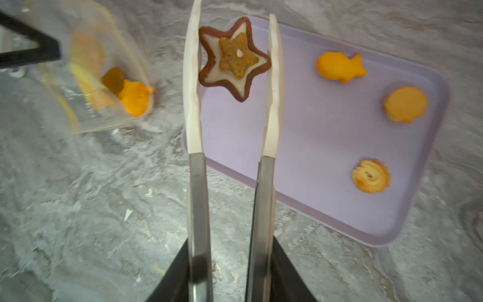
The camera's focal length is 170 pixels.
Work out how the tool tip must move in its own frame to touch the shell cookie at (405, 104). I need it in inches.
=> right by 8.2 inches / up by 1.6 inches / forward by 5.9 inches
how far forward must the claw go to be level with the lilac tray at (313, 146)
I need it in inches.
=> 6.0 inches
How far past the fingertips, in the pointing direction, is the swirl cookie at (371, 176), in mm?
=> 121 millimeters
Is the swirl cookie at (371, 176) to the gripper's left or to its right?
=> right
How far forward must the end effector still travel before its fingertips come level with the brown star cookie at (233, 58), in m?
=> 0.064 meters
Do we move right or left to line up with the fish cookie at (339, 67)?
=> right
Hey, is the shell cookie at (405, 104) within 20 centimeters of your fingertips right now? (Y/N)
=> N
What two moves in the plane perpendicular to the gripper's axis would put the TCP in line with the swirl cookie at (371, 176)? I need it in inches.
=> right by 6.9 inches / down by 1.6 inches
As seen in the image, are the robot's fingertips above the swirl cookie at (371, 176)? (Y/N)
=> N
